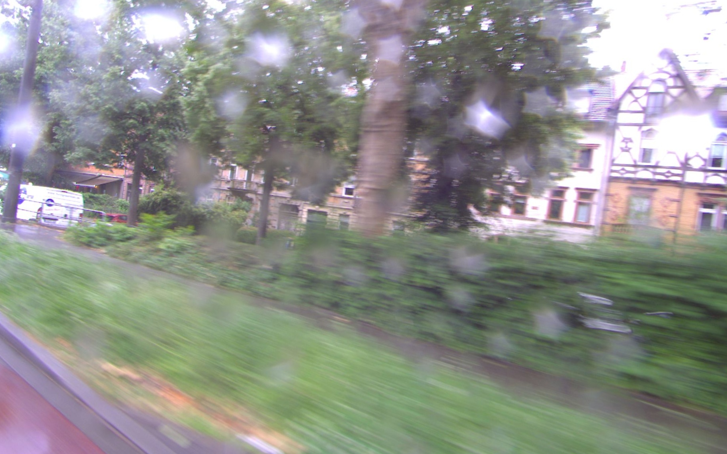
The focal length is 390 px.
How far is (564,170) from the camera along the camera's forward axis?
52.6ft

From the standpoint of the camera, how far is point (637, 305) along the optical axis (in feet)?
15.2

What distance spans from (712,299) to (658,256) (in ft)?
2.16

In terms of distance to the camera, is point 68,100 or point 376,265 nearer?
point 376,265

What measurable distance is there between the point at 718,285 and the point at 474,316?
2.68 meters

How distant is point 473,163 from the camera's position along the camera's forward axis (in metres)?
16.6

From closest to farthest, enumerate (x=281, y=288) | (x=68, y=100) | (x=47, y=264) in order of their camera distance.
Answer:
(x=47, y=264), (x=281, y=288), (x=68, y=100)

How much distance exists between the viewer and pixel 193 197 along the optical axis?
27.6 m

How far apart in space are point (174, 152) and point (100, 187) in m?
33.2

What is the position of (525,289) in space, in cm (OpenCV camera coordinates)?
(216, 81, 524)

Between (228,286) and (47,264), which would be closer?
(47,264)

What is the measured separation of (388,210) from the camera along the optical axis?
266 inches

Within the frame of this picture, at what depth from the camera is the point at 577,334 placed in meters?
4.99

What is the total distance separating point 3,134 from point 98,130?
9.18 meters

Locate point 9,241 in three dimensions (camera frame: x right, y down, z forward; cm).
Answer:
(-673, 27, 745)

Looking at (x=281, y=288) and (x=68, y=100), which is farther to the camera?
(x=68, y=100)

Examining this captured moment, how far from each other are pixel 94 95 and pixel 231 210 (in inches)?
543

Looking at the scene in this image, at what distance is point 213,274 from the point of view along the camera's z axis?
8031 mm

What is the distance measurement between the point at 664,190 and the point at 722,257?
2486 cm

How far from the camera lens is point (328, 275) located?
6.50 metres

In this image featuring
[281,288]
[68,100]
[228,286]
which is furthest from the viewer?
[68,100]

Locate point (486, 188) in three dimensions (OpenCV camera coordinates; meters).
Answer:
(5.87, -1.76, 18.86)

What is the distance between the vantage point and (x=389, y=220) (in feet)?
22.3
